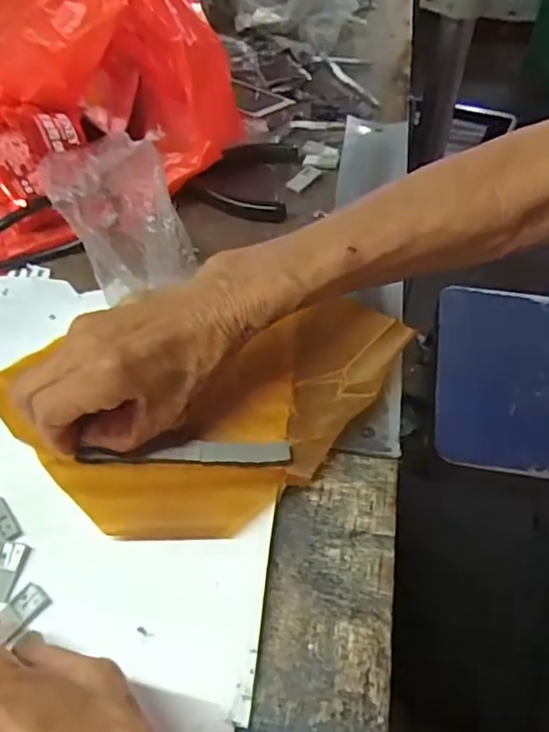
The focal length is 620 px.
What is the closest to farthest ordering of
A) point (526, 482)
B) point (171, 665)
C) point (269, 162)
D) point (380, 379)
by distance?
point (171, 665) → point (380, 379) → point (269, 162) → point (526, 482)

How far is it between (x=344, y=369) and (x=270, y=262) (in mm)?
73

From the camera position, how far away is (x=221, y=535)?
0.285 m

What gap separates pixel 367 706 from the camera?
0.248m

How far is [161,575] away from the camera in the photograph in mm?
278

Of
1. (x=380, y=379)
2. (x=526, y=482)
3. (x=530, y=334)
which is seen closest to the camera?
(x=380, y=379)

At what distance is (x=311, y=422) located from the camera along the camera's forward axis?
1.094 feet

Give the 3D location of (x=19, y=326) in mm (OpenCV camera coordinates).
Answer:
(-166, -25, 398)

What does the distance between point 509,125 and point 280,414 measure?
5.975 feet

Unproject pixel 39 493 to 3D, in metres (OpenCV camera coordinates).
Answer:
(-0.121, 0.066, 0.308)

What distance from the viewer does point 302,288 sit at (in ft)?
1.006

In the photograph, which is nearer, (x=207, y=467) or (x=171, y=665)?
(x=171, y=665)

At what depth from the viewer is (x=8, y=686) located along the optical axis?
17.4 cm

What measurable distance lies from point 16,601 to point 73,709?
11.2 centimetres

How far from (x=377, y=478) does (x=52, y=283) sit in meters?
0.258

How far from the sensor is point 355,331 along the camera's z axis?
345mm

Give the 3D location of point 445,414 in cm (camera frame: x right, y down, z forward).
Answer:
(27.4, 8.1, 99.2)

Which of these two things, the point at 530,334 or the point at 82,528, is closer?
the point at 82,528

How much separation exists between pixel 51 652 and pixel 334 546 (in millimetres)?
137

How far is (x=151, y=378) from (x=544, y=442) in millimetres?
847

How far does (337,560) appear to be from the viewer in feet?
0.954

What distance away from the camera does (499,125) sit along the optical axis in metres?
1.892

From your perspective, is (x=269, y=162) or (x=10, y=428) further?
(x=269, y=162)
